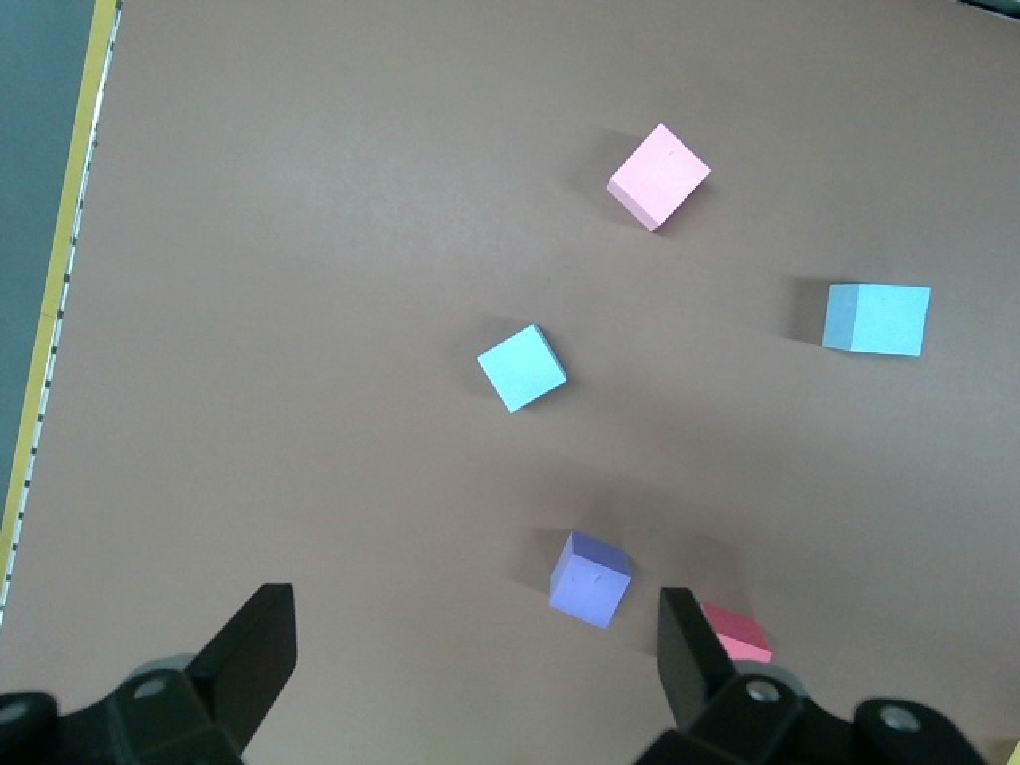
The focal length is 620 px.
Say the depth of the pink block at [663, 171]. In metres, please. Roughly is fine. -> 0.53 metres.
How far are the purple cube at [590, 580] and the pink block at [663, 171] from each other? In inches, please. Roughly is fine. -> 15 inches.
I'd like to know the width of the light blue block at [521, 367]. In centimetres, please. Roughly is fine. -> 6 centimetres.
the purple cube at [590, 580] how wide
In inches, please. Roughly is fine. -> 3 inches.
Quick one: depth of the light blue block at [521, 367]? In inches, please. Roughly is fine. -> 22 inches.
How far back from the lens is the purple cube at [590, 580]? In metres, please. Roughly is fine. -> 0.59 metres.
